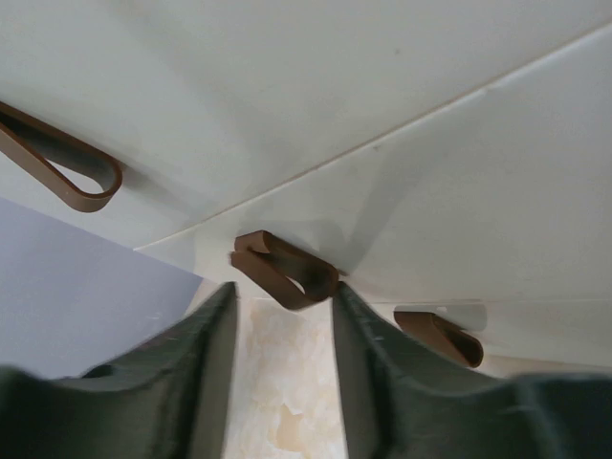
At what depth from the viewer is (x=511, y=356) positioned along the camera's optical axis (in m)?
0.186

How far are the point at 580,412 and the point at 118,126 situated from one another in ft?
0.282

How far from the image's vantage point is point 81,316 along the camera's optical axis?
0.588m

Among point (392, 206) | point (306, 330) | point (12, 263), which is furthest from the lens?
point (12, 263)

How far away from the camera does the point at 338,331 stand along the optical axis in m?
0.122

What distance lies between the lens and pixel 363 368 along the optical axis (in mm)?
83

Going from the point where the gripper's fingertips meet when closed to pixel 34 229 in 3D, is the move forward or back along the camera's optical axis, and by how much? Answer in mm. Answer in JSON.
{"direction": "forward", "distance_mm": 385}

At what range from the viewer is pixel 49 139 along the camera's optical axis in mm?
92

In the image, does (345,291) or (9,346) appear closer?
(345,291)

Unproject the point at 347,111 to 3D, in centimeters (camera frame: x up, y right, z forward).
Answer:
(1.7, 0.6, 6.0)

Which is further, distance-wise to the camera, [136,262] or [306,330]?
[136,262]

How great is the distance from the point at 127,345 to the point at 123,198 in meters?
0.576

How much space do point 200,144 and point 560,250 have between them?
74 mm

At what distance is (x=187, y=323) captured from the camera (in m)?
0.100

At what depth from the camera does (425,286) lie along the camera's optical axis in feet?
0.415

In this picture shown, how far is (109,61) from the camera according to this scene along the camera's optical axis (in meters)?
0.064

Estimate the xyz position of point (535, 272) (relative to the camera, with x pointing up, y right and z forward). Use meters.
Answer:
(-0.010, 0.053, 0.096)

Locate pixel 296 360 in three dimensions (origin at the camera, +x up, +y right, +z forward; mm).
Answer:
(-101, -7, 319)

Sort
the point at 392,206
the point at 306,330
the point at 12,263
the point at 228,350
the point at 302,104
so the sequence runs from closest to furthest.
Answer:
the point at 302,104
the point at 392,206
the point at 228,350
the point at 306,330
the point at 12,263

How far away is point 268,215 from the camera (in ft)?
0.351

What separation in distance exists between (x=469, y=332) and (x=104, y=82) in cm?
15.4

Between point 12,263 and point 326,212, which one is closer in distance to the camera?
point 326,212

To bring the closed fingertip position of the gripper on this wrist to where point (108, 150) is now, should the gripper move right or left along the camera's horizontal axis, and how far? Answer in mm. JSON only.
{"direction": "left", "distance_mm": 39}

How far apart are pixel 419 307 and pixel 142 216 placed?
0.341 feet

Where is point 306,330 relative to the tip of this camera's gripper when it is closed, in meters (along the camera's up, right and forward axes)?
(-0.058, 0.008, 0.178)

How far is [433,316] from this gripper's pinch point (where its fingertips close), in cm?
5.7

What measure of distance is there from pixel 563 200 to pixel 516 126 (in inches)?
0.80
